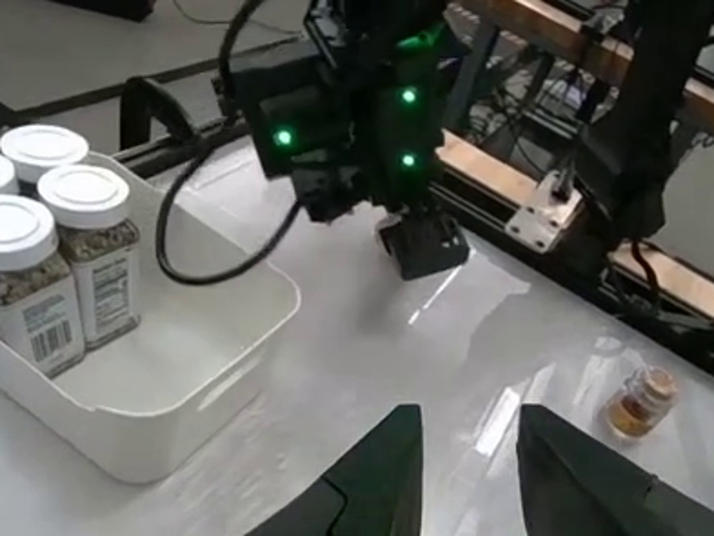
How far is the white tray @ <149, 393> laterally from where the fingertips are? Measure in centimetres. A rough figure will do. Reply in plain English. The lateral offset of the white tray @ <149, 393> from the gripper fingertips is 18 centimeters to the left.
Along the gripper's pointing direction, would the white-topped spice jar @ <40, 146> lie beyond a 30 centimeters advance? no
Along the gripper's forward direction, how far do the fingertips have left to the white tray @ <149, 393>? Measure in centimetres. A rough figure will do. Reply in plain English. The approach-axis offset between the TCP and the white tray @ <149, 393> is 23 centimeters.
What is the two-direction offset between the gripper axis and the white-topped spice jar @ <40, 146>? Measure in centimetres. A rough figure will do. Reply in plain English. Aiming the tool tip at the white-topped spice jar @ <40, 146> without moving forward requires 22 centimeters to the left and 4 centimeters up.
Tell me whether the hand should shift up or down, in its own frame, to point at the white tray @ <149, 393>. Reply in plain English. In the gripper's frame, the vertical direction toward the white tray @ <149, 393> is down.
